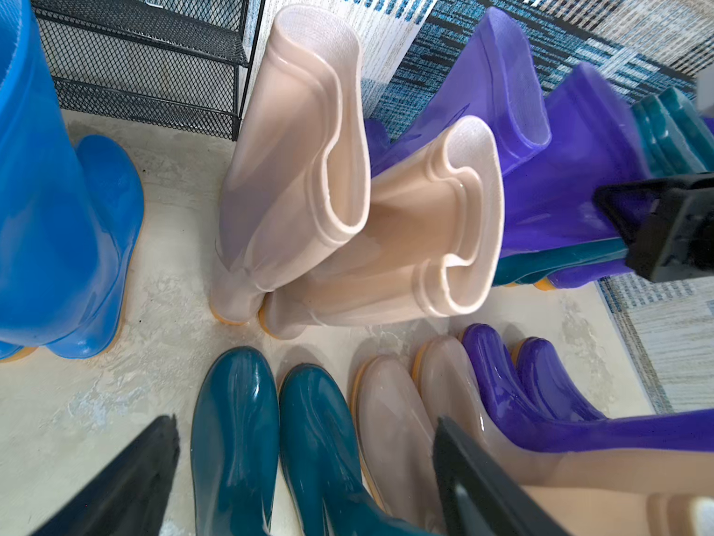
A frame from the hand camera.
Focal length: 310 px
- more remote of pixel (31, 514) and pixel (447, 40): pixel (447, 40)
- depth of pixel (378, 291) (m): 0.19
- camera depth of pixel (75, 46) (m): 0.31
